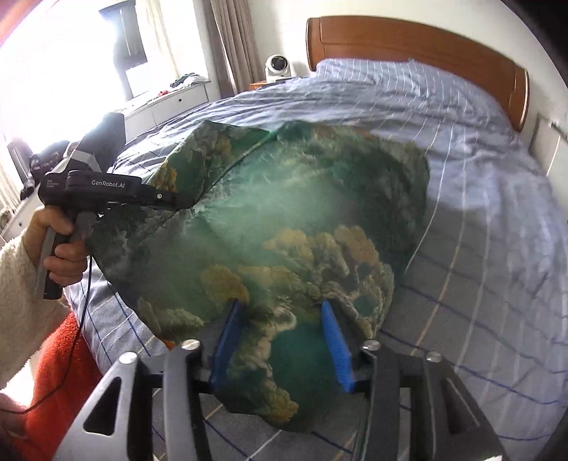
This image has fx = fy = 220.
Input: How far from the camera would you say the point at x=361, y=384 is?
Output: 6.2 cm, roughly.
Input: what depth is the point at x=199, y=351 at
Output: Maybe 7.3 cm.
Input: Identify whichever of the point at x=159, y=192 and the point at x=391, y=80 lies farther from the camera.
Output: The point at x=391, y=80 is deeper.
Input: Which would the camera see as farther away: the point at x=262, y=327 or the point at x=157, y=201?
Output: That's the point at x=157, y=201.
